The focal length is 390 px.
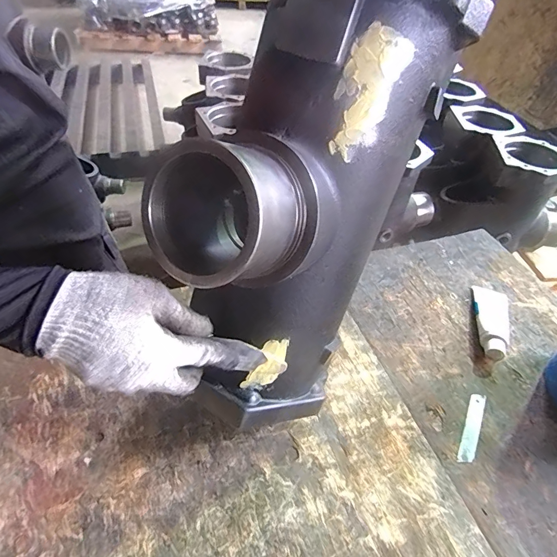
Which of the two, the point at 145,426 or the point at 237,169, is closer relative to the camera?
the point at 237,169

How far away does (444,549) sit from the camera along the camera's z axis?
1.286 ft

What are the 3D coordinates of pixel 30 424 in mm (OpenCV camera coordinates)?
(-289, 170, 452)

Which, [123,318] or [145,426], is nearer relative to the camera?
[123,318]

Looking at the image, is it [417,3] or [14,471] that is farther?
[14,471]

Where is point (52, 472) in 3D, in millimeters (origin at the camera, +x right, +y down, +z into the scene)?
(-243, 209, 419)

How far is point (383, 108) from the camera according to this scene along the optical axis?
11.88 inches

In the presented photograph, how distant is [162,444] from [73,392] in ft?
0.445

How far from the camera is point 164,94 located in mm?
2533

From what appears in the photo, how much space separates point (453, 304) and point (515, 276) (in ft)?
0.493

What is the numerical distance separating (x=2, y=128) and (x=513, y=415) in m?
0.710

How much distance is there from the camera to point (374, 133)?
0.308 meters

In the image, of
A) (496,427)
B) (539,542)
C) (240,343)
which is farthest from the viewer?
(496,427)

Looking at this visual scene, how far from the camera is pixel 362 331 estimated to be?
58.0cm

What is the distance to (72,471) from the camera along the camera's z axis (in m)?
0.421

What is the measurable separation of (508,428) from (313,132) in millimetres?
434

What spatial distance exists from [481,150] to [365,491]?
36.64 inches

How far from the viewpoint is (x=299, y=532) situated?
39.6 centimetres

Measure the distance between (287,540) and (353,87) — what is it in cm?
42.0

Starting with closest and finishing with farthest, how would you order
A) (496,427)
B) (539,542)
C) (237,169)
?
(237,169), (539,542), (496,427)

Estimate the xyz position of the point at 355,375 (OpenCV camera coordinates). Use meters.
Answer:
(0.104, 0.131, 0.528)

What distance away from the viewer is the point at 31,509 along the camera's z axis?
0.393m

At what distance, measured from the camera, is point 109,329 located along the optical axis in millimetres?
273
